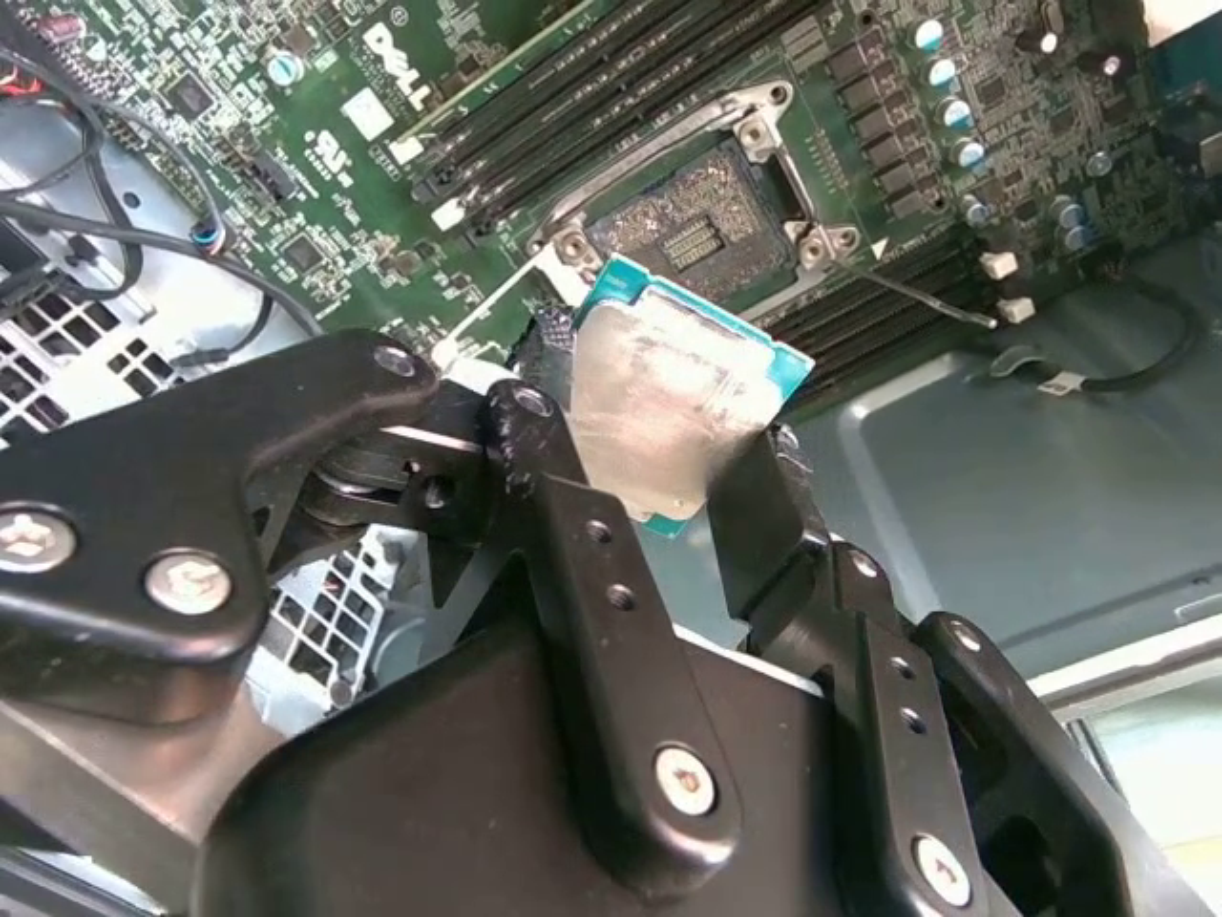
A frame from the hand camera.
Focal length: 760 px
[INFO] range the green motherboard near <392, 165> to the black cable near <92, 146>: 10 centimetres
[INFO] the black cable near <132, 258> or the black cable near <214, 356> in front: the black cable near <132, 258>
